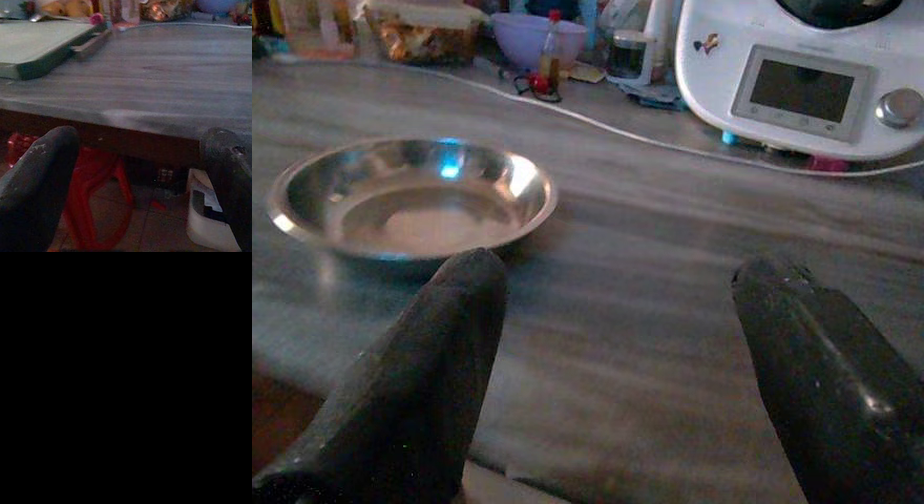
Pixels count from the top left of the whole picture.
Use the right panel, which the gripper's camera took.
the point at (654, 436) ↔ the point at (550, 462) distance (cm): 3.7
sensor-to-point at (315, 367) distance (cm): 15.7
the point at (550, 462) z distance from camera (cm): 13.9
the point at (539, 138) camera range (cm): 39.0
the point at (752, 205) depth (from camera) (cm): 33.5
